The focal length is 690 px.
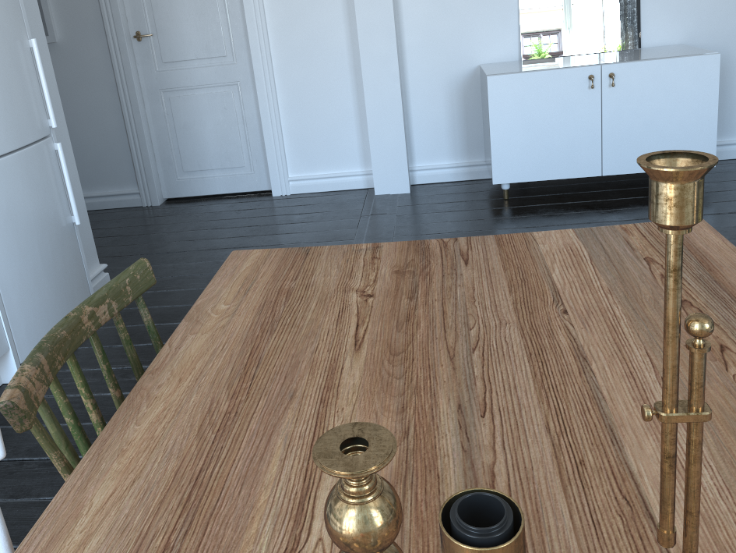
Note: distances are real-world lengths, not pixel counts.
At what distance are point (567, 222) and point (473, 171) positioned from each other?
101 cm

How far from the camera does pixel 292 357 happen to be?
1091 millimetres

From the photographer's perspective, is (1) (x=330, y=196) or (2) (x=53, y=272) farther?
(1) (x=330, y=196)

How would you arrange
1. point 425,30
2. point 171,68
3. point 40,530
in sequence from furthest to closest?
point 171,68, point 425,30, point 40,530

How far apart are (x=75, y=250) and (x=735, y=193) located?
10.9 feet

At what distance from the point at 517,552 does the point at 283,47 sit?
4.22m

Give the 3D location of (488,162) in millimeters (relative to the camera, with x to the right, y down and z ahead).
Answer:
(720, -678, 4053)

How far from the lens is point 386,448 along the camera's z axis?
0.47m

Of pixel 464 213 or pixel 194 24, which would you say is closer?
pixel 464 213

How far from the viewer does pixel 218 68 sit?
4.33m

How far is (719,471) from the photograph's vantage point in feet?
2.53

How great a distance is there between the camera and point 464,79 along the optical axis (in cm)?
419

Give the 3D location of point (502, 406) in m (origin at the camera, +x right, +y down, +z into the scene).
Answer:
(0.18, 0.17, 0.92)

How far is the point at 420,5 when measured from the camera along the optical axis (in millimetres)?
4025

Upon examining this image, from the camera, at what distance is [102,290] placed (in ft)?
3.81

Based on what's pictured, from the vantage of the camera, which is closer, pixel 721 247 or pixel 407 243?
pixel 721 247

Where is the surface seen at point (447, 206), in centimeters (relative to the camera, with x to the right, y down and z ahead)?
(46, -41, 398)

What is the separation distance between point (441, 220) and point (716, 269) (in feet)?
8.48

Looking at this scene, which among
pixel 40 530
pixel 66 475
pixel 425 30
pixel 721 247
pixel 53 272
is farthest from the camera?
pixel 425 30

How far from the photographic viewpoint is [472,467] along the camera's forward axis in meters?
0.82

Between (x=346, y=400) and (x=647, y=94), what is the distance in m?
3.25

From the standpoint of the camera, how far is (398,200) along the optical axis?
13.8ft

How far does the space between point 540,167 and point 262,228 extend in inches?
63.5
